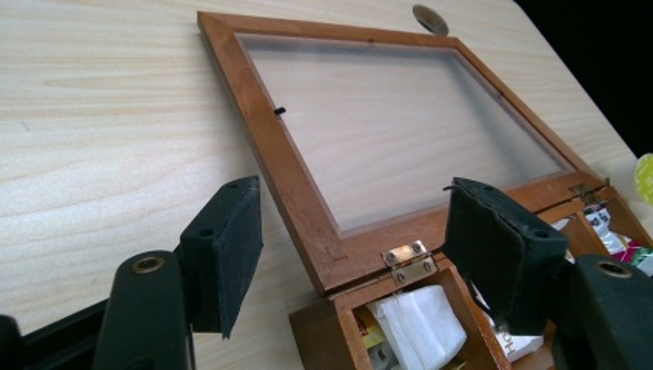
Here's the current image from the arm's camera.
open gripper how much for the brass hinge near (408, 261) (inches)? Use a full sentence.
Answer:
From the image, the width of the brass hinge near (408, 261) is estimated at 0.6 inches.
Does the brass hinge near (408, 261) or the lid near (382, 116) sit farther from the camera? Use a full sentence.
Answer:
Of the two, the brass hinge near (408, 261) and the lid near (382, 116), the farther is the lid.
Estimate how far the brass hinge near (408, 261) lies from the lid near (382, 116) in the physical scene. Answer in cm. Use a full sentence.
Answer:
The Euclidean distance from the lid near (382, 116) to the brass hinge near (408, 261) measures 14.6 centimetres.
